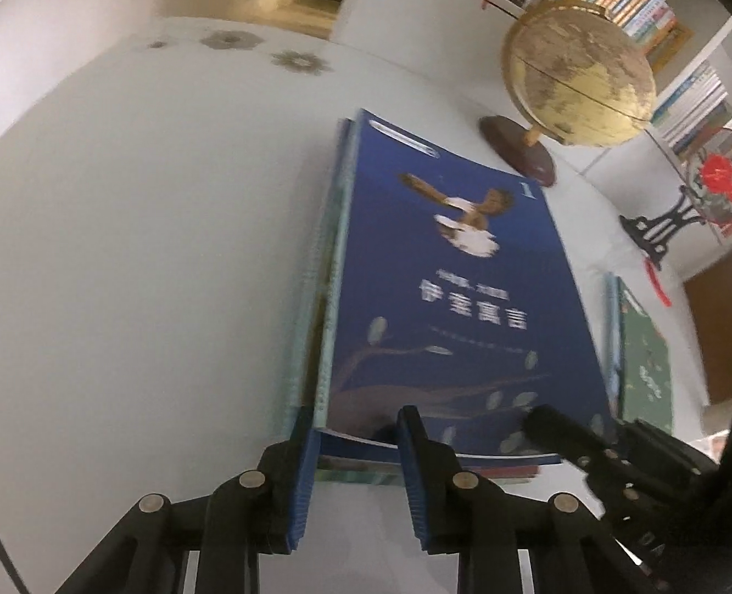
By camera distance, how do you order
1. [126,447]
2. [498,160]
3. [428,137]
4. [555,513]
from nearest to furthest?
[555,513], [126,447], [428,137], [498,160]

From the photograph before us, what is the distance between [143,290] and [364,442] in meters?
0.147

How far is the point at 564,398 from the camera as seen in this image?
154mm

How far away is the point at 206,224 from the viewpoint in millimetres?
197

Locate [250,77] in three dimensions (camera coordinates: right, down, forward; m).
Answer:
(-0.121, -0.244, 0.296)

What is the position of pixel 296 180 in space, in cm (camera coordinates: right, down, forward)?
(-5.2, -8.8, 24.0)

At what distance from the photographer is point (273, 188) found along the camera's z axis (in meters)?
0.229

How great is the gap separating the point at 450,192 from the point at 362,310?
0.120 meters

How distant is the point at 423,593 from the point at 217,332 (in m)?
0.192

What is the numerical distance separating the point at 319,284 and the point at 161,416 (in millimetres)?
104

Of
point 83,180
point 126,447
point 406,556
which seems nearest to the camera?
point 126,447

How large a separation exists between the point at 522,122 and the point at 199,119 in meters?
0.484

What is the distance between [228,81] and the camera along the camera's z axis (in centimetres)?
28.1

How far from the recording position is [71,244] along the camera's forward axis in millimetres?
155

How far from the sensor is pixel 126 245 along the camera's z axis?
17.0 centimetres

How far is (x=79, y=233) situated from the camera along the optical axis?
0.526ft

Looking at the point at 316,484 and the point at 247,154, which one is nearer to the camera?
the point at 316,484

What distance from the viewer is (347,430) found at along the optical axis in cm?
11.9

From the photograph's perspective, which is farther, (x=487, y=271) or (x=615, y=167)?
(x=615, y=167)

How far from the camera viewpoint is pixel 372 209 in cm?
17.9

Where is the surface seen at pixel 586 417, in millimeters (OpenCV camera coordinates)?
(121, 62, 146)

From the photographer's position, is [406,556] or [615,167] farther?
[615,167]

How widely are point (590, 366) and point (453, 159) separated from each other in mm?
177
